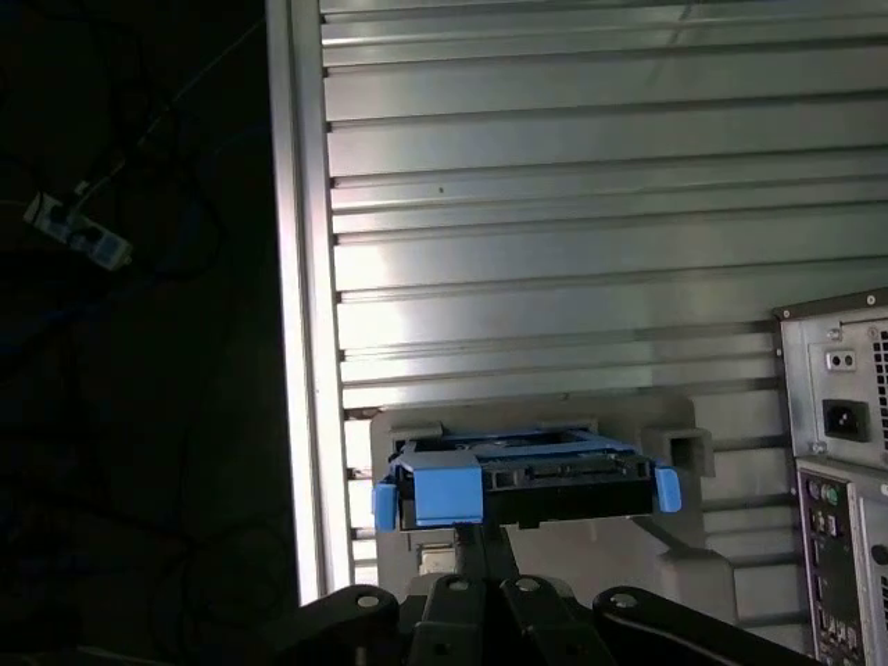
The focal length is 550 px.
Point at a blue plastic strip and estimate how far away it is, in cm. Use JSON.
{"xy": [668, 477], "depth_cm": 20.6}
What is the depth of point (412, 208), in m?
0.376
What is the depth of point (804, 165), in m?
0.384
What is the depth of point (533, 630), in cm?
9.2
